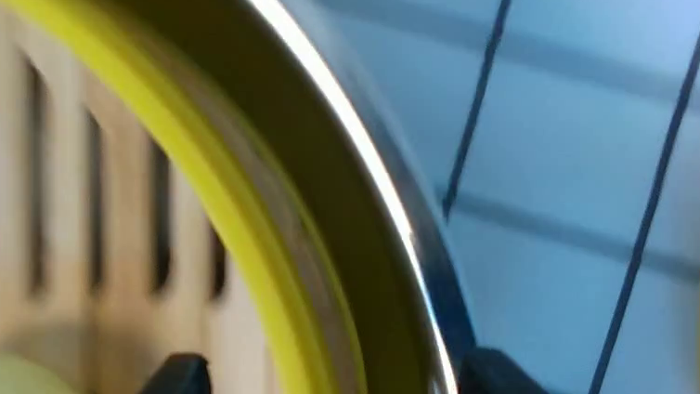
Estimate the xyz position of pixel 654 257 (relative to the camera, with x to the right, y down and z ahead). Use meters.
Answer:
(0.076, 0.015, 0.218)

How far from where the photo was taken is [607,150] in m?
0.218

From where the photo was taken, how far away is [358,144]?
143 millimetres

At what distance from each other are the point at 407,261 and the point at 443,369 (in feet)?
0.064

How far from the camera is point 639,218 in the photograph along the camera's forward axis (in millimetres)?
218

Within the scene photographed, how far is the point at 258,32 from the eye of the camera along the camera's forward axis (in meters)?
0.144

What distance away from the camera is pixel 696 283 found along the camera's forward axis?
0.217 metres

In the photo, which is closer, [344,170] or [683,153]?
[344,170]

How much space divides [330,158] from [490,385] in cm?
5.4

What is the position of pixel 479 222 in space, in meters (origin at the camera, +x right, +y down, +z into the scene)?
(0.034, 0.007, 0.221)

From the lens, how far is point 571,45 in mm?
217

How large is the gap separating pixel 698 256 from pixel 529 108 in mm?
56

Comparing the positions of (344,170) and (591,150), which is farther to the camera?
(591,150)

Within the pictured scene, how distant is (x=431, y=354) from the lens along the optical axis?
14.7 centimetres

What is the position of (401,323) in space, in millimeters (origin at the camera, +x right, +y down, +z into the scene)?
(9, 22, 150)

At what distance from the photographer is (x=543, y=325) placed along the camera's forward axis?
221 mm

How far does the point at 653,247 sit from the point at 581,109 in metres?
0.039

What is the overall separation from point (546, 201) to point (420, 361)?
0.084m

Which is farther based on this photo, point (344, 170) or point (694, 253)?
point (694, 253)

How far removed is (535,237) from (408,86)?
51 mm

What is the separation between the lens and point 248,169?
13.7 cm
